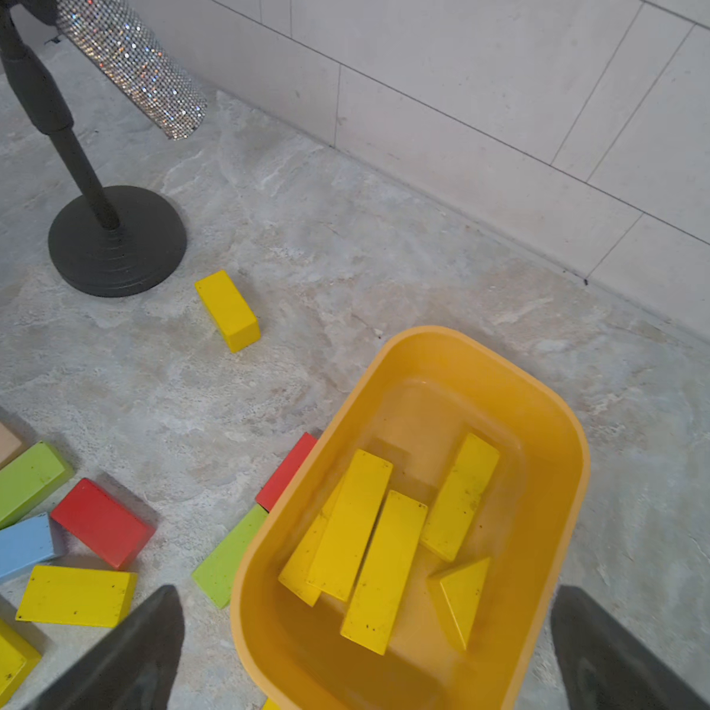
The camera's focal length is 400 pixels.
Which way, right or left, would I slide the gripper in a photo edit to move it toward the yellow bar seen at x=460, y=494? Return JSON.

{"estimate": "right"}

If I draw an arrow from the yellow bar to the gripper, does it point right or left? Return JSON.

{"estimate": "left"}

